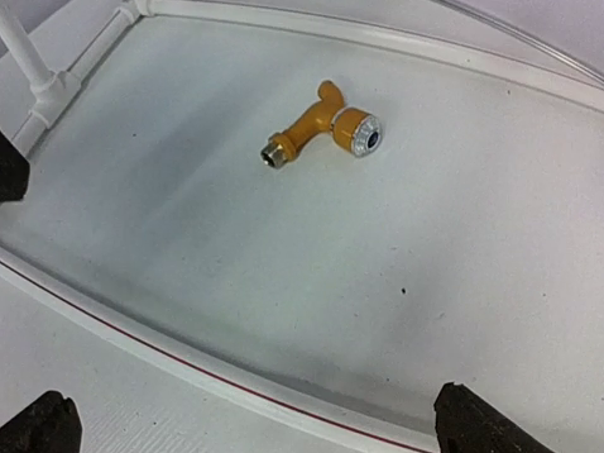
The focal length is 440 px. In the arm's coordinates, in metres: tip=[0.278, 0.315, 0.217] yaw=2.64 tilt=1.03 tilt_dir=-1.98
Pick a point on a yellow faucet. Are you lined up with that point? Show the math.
Yellow faucet: pixel (356, 130)
Going straight down, the gripper lands at: (303, 435)
Offset right in the image ≈ 0.061 m
Offset up in the image ≈ 0.238 m
Image right, in the arm's axes = (cos(yaw), sin(yaw)) = (cos(2.64), sin(2.64)) = (-0.877, 0.481)
Image up, in the arm's axes = (-sin(yaw), cos(yaw)) = (-0.481, -0.877)
Move = offset right · image right + offset up · image up = 0.061 · (-0.877, 0.481) + 0.238 · (-0.481, -0.877) = (-0.168, -0.179) m
New position = tip + move = (0.278, 0.315) + (-0.168, -0.179) = (0.110, 0.136) m
Distance to move = √((-0.168)² + (-0.179)²) = 0.245 m
Lined up (within 0.02 m)? 0.245 ≥ 0.02, so no
